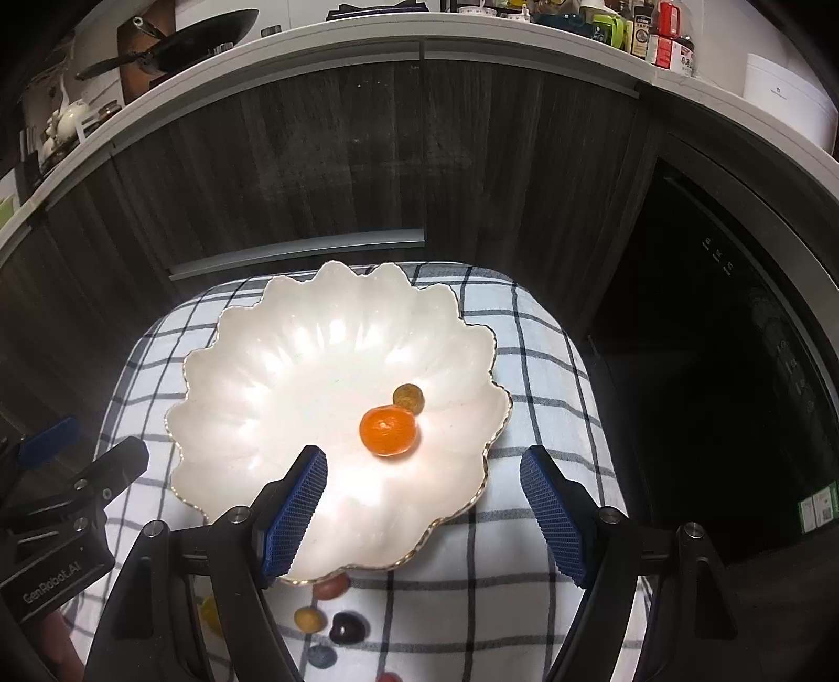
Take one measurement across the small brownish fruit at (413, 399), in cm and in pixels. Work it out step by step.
True span ≈ 2.9 cm
Edge pixels: (394, 389), (424, 405)
Span in pixels = sqrt((424 - 394)^2 + (405 - 389)^2) = 34 px
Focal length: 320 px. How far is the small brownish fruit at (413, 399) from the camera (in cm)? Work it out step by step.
Distance from the camera = focal length * true span / span in pixels = 320 * 2.9 / 34 = 27.3 cm
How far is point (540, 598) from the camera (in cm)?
18.4
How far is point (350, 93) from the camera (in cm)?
33.8
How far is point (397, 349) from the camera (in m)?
0.316
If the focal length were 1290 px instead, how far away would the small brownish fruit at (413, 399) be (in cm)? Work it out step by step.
Distance from the camera = focal length * true span / span in pixels = 1290 * 2.9 / 34 = 110.0 cm
